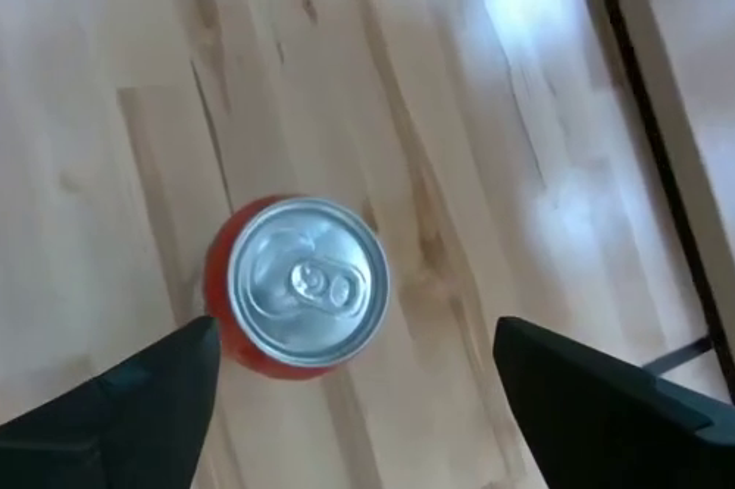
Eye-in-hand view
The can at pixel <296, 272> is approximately 0.06 metres in width.
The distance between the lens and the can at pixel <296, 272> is 0.15 metres.
